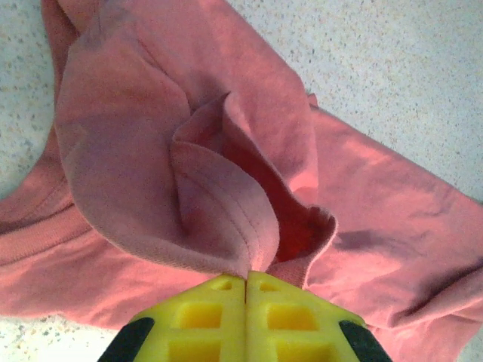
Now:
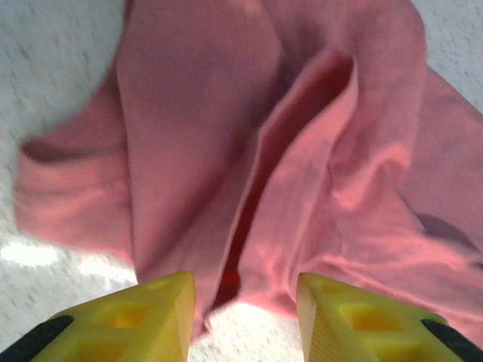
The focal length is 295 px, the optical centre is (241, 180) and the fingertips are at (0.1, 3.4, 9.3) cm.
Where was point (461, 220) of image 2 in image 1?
[380, 228]
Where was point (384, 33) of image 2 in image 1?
[273, 91]
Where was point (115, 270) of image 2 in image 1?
[71, 334]
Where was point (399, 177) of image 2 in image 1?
[313, 200]
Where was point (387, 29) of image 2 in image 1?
[275, 88]
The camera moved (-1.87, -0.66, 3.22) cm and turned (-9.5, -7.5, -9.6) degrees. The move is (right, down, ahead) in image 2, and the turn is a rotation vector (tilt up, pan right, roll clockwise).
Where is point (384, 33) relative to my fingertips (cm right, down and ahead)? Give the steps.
Match in image 1: (273, 91)
Lens distortion: small
Without the rotation = (273, 91) rotated by (9.5, 7.5, 9.6) degrees = (337, 42)
Parallax in x = 337 − 384 = -47 px
Pixels from centre = 337 − 241 = 96 px
Depth = (focal length × move right − pixels from centre × move ahead) ÷ parallax = (295 × (-1.87) − 96 × 3.22) ÷ (-47) = (-551.65 − 309.12) ÷ (-47) = -860.77 ÷ (-47) = 18.3 cm
Right of the camera ≈ 9.0 cm
Down from the camera ≈ -9.3 cm
From the fingertips = (right, down, depth) − fingertips = (9.0, -9.3, 18.3) − (0.1, 3.4, 9.3) = (8.9, -12.7, 9.0) cm
Is that point where the fingertips would close? no
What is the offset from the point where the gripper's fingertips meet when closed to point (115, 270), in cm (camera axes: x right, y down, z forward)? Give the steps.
Match in image 1: (71, 334)
Lens distortion: small
Without the rotation = (71, 334) rotated by (9.5, 7.5, 9.6) degrees = (111, 246)
Parallax in y = 246 − 270 = -24 px
Pixels from centre = 246 − 180 = 66 px
Depth = (focal length × move down − pixels from centre × move ahead) ÷ parallax = (295 × (-0.66) − 66 × 3.22) ÷ (-24) = (-194.7 − 212.52) ÷ (-24) = -407.22 ÷ (-24) = 17.0 cm
Right of the camera = (x − centre x) × depth ÷ focal length = (115 − 241) × 17.0 ÷ 295 = -7.3 cm
Down from the camera = (y − centre y) × depth ÷ focal length = (270 − 180) × 17.0 ÷ 295 = 5.2 cm
From the fingertips = (right, down, depth) − fingertips = (-7.3, 5.2, 17.0) − (0.1, 3.4, 9.3) = (-7.4, 1.8, 7.7) cm
Is that point where the fingertips would close? no
